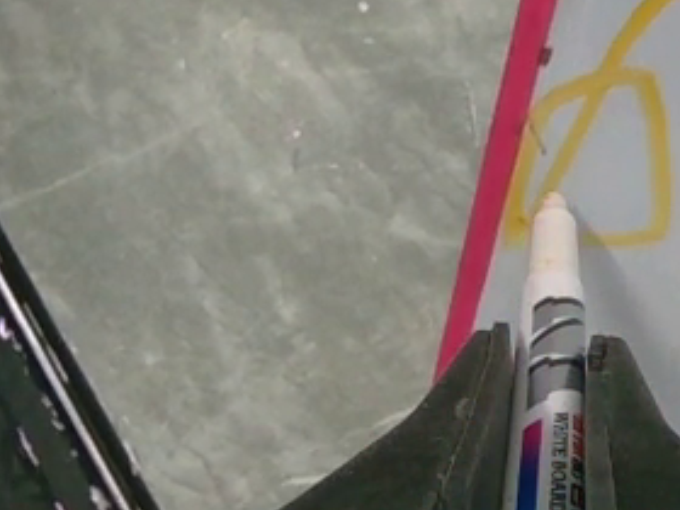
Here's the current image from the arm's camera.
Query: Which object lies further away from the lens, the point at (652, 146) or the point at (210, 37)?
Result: point at (210, 37)
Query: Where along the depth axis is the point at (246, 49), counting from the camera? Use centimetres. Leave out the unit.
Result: 32.1
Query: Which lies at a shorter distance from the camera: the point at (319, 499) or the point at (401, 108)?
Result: point at (319, 499)
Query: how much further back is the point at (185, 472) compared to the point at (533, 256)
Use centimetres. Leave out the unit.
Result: 13.3
